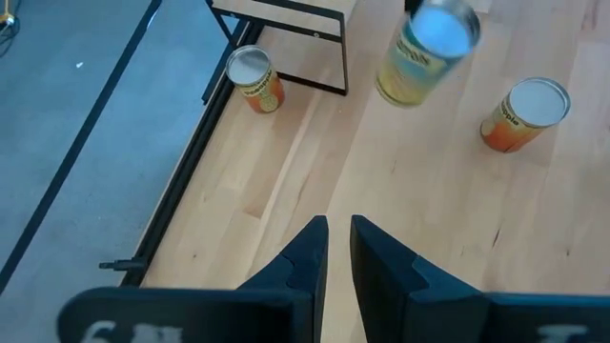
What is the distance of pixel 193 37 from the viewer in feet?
5.550

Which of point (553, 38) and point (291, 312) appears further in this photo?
point (553, 38)

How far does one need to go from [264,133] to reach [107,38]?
5.973 ft

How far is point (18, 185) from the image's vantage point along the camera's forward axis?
1603 mm

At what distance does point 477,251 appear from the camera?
16.96 inches

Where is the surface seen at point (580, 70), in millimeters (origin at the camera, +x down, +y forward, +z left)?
(-163, 477, -427)

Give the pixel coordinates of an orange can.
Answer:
[524, 114]

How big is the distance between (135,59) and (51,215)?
0.925 meters

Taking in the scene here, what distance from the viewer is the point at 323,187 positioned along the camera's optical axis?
0.492 metres

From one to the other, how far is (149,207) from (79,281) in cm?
45.5

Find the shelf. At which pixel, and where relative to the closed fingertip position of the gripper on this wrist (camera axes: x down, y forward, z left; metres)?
(287,20), offset (-0.224, 0.300, 0.037)

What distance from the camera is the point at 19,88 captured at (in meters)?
1.787

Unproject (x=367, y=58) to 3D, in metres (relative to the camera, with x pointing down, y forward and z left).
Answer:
(-0.204, 0.542, -0.105)

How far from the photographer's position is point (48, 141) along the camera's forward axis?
165.3 cm

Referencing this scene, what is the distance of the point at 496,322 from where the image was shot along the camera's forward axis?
0.035m

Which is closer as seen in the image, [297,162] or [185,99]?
[297,162]

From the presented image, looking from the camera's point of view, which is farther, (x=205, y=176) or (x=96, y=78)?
(x=96, y=78)

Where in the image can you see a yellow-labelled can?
[424, 51]

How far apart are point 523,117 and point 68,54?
2.293 m

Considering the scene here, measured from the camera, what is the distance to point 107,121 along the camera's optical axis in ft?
5.336
